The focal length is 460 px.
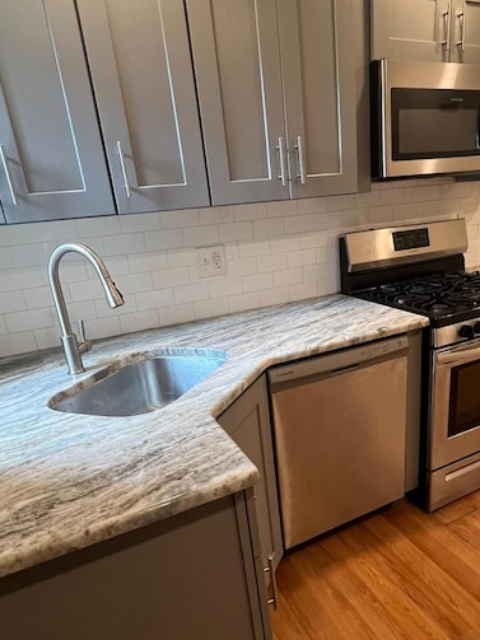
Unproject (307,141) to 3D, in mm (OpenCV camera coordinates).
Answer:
(279, -681, 1882)

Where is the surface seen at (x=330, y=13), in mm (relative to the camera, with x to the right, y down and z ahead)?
(353, -1121, 1834)

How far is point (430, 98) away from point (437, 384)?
1.22 metres

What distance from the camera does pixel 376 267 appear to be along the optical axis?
7.72 feet

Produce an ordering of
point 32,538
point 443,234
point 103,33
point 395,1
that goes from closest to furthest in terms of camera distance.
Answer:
point 32,538 → point 103,33 → point 395,1 → point 443,234

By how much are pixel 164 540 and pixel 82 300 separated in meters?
1.28

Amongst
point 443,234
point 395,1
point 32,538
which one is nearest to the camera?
point 32,538

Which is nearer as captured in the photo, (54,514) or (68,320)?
(54,514)

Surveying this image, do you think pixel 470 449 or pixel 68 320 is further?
pixel 470 449

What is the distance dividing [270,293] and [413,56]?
1.16 metres

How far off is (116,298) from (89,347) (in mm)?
437

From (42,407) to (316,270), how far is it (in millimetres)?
1412

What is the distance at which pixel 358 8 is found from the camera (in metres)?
1.88

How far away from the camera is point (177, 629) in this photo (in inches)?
37.5

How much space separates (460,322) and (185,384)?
3.79ft

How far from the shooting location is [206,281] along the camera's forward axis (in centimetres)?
215

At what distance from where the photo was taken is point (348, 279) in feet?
7.63

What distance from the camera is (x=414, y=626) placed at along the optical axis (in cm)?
148

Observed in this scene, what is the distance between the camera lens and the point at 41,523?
2.79ft

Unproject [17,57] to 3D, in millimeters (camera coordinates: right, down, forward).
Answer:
(-615, -727, 1511)

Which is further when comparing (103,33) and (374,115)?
(374,115)

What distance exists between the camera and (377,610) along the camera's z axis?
5.16 feet

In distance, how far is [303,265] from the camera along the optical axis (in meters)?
2.29
